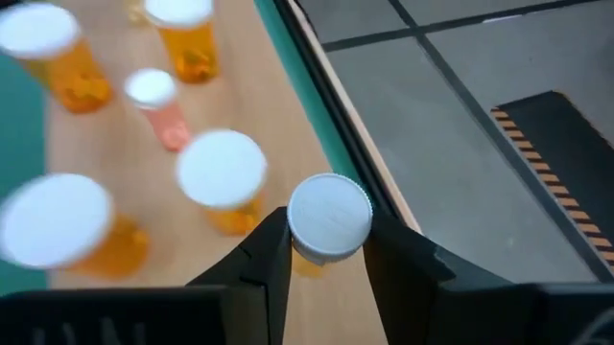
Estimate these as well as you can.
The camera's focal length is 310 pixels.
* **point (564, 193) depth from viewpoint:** 1362 millimeters
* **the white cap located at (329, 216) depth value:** 94 millimeters
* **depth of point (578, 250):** 1242 millimeters
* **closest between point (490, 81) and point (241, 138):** point (241, 138)
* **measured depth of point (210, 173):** 157 millimeters
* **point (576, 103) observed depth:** 1628 millimeters
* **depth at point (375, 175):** 394 millimeters
